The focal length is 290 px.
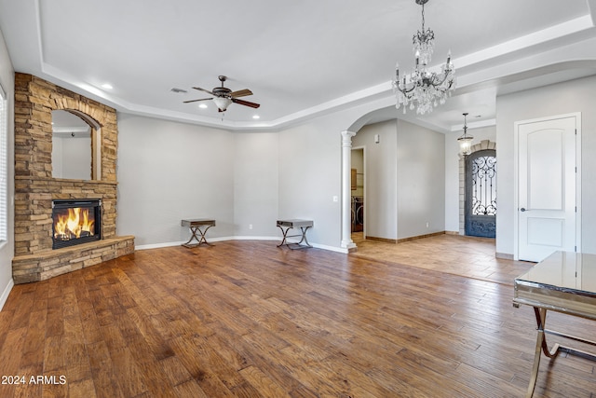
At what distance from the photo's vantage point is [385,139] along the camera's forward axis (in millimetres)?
7109

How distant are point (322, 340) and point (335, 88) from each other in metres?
3.95

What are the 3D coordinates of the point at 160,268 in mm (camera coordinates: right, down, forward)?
(-2144, 1090, 4527)

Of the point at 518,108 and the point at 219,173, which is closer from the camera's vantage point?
the point at 518,108

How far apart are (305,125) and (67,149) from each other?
6.35m

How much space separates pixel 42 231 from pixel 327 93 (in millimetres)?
4924

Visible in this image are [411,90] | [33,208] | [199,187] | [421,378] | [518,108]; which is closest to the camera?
[421,378]

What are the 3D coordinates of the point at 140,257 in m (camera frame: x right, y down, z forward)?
(-2.88, 1.07, 5.29)

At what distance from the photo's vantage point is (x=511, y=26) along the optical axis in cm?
302

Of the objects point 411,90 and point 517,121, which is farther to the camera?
point 517,121

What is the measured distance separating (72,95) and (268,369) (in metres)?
5.29

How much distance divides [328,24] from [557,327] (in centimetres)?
357

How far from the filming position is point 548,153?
4645 mm

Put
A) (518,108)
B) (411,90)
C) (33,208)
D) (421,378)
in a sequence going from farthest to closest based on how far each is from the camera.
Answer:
(518,108), (33,208), (411,90), (421,378)

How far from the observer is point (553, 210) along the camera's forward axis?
4586 mm

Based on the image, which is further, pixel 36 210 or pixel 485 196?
pixel 485 196

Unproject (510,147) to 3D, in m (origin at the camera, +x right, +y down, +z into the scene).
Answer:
(3.73, -0.90, 5.09)

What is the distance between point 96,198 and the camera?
5.19 m

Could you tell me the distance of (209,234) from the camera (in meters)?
7.08

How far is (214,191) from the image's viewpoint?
23.4 feet

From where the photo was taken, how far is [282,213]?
725 centimetres

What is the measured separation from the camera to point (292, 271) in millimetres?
4375

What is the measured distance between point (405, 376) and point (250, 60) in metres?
3.77
